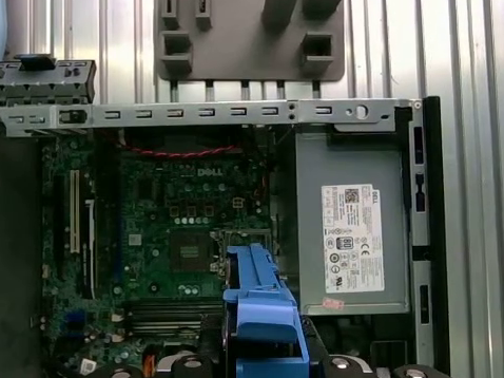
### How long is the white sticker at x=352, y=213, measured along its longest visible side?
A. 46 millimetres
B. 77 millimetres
B

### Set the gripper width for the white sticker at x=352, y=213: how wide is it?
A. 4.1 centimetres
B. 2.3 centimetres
A

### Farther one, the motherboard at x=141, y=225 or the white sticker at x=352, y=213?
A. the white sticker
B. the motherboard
B

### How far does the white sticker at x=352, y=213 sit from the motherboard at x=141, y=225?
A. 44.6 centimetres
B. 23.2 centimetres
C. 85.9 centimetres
B

